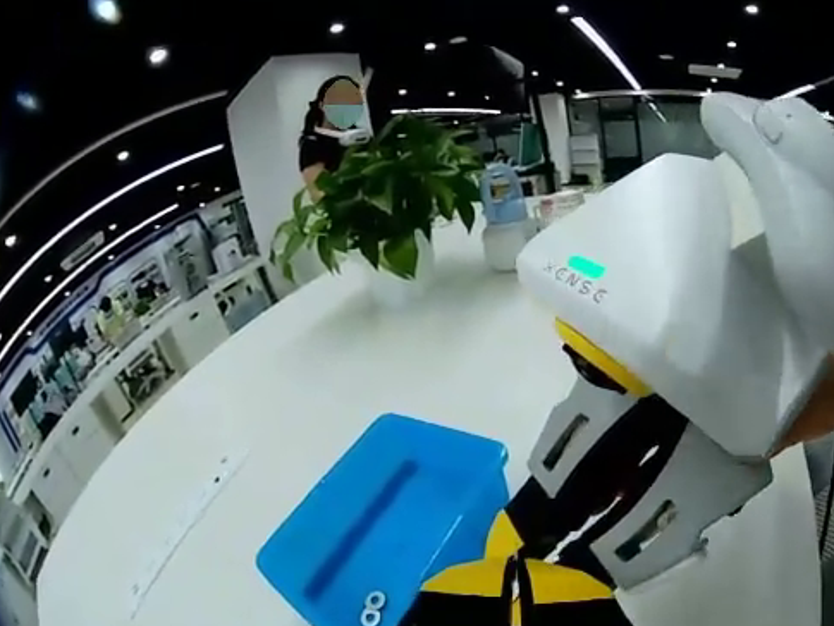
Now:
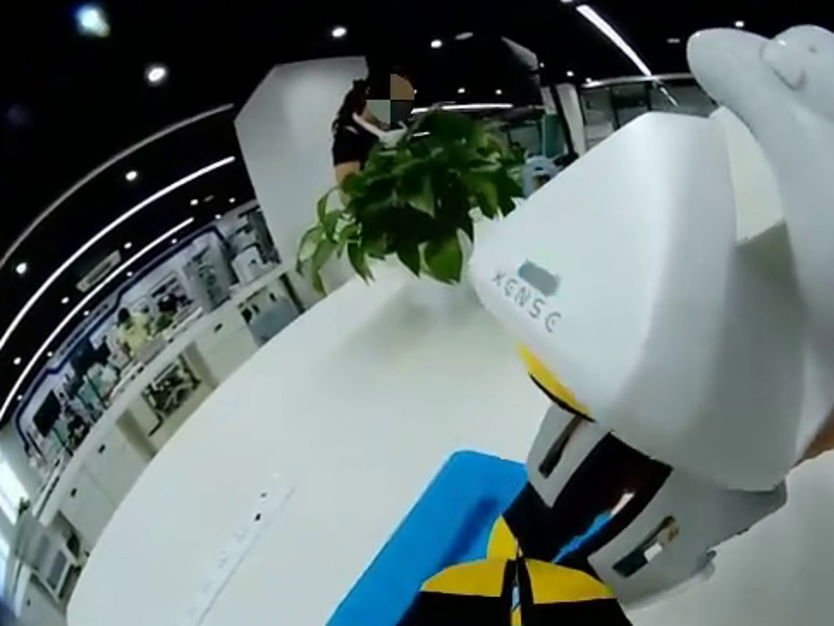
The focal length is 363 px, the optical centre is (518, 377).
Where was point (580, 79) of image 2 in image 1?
[570, 90]
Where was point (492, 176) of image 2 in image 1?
[449, 180]
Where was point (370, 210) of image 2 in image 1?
[339, 207]
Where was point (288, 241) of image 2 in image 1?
[266, 234]
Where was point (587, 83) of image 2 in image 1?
[576, 94]
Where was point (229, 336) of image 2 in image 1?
[204, 325]
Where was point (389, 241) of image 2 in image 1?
[354, 237]
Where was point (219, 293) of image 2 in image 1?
[197, 282]
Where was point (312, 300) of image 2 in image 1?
[284, 291]
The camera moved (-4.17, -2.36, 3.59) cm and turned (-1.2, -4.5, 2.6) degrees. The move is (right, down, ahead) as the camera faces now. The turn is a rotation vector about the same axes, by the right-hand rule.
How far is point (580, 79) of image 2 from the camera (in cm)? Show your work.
In image 1: (570, 90)
Lens distortion: too large to triangulate
Depth by eye ≈ 398.1 cm
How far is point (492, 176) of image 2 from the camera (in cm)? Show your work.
In image 1: (449, 180)
Lens distortion: too large to triangulate
Depth by eye ≈ 46.6 cm
